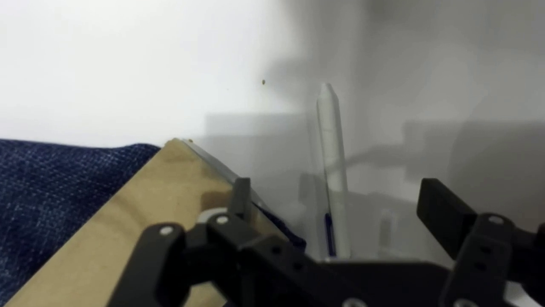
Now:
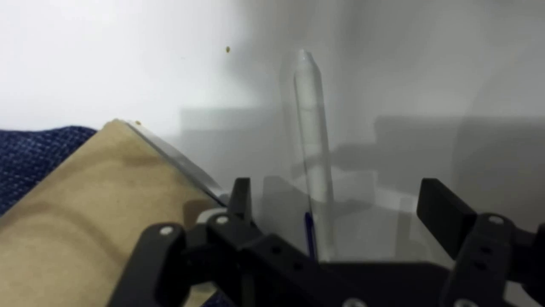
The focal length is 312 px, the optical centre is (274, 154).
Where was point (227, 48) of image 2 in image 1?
[263, 81]
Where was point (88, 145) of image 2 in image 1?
[154, 159]
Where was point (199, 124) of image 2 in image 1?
[239, 141]
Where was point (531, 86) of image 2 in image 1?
[517, 108]
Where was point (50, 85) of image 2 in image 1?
[123, 111]
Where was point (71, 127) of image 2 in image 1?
[139, 144]
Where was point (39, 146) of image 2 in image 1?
[116, 160]
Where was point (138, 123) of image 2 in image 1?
[190, 140]
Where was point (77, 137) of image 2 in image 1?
[144, 152]
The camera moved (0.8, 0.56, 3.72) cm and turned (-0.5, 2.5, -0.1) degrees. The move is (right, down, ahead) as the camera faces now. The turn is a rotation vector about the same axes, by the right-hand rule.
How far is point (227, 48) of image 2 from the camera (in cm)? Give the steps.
In image 1: (263, 81)
Lens distortion: small
With the camera's turn undone = (263, 81) rotated by (0.5, -2.5, 0.1) degrees = (249, 78)
Parallax in y = 78 - 48 = 30 px
Pixels from centre = 78 - 154 = -76 px
Depth = (focal length · move down - pixels from centre · move ahead) / parallax = (312 · 0.56 - (-76) · 3.72) / 30 = (174.72 - (-282.72)) / 30 = 457.44 / 30 = 15.2 cm
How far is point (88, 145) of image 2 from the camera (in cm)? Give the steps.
In image 1: (154, 159)
Lens distortion: small
With the camera's turn undone = (154, 159) rotated by (0.5, -2.5, 0.1) degrees = (138, 156)
Parallax in x = 138 - 88 = 50 px
Pixels from centre = 138 - 274 = -136 px
Depth = (focal length · move right - pixels from centre · move ahead) / parallax = (312 · 0.8 - (-136) · 3.72) / 50 = (249.6 - (-505.92)) / 50 = 755.52 / 50 = 15.1 cm
